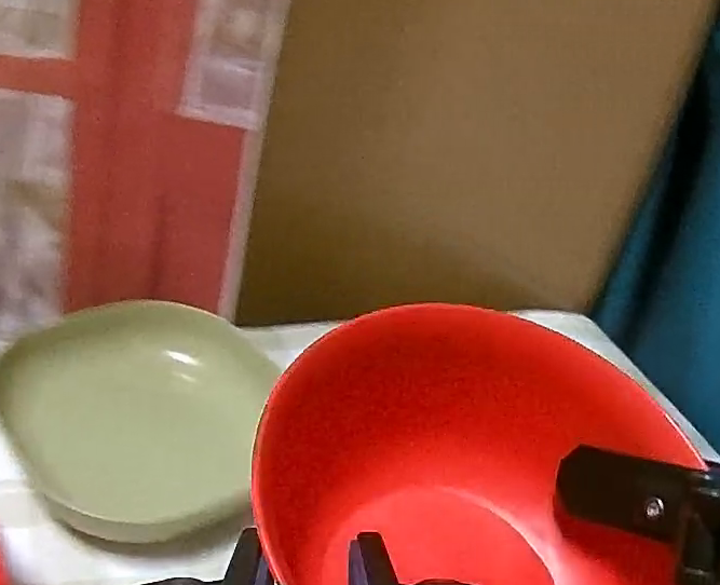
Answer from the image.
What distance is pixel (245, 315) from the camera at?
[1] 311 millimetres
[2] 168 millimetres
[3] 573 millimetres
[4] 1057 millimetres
[3]
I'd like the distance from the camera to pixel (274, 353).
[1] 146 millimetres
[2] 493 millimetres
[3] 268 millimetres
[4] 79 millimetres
[2]
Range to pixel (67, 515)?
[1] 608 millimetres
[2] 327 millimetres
[2]
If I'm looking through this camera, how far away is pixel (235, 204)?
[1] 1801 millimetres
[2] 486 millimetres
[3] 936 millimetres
[2]
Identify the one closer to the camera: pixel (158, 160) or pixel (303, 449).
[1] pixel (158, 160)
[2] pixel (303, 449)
[2]
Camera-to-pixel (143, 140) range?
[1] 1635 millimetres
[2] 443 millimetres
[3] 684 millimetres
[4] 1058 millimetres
[2]
